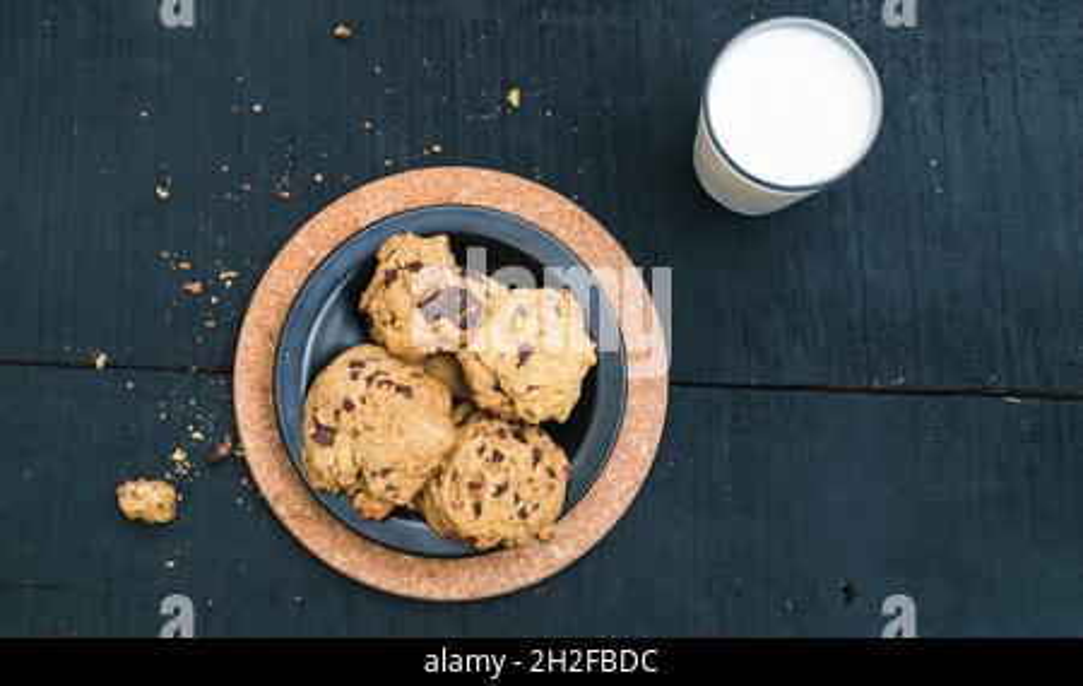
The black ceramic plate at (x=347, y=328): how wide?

6.1 in

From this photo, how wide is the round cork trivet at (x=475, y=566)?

7.7 in

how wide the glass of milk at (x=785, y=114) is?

3.0 in

